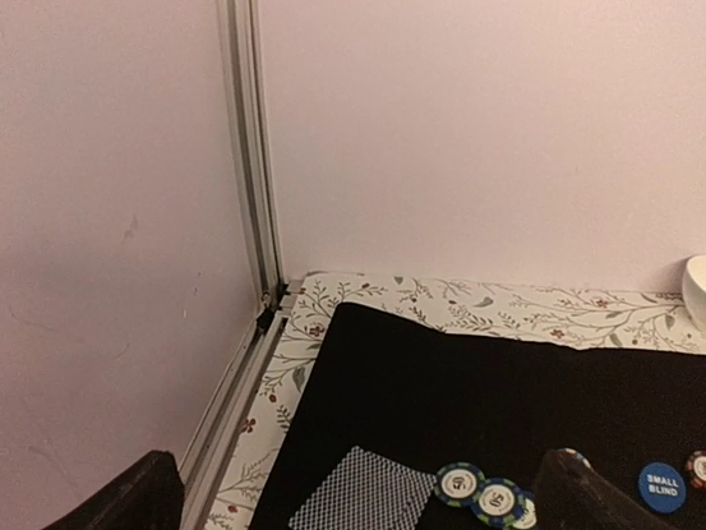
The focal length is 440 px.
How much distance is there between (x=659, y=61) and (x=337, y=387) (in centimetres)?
45.2

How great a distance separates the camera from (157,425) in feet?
1.070

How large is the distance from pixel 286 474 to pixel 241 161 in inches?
12.25

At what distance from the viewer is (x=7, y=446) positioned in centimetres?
17.2

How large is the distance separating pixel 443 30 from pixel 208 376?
0.413 meters

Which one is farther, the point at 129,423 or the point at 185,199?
the point at 185,199

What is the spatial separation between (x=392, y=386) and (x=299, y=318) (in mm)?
140

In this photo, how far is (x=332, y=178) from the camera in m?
0.471

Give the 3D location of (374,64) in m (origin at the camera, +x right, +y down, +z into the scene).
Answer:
(0.021, -0.197, 0.397)

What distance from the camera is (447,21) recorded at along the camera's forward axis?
361mm

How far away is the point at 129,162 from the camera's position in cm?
27.6

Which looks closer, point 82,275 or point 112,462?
point 82,275

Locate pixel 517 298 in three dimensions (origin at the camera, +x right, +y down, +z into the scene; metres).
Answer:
(0.193, 0.039, 0.485)

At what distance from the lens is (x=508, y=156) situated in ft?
1.390

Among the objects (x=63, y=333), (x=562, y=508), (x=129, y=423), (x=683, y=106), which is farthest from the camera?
(x=683, y=106)

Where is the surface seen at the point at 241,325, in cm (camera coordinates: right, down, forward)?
(-13.1, 7.1, 49.9)

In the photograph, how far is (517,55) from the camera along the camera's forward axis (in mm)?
366

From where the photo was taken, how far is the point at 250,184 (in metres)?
0.464

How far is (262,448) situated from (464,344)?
219mm

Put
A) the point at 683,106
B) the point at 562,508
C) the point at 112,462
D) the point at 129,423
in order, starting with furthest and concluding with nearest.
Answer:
the point at 683,106
the point at 129,423
the point at 112,462
the point at 562,508

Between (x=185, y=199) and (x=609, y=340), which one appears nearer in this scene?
(x=185, y=199)

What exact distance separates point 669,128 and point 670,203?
92 millimetres

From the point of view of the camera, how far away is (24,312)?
0.193 metres
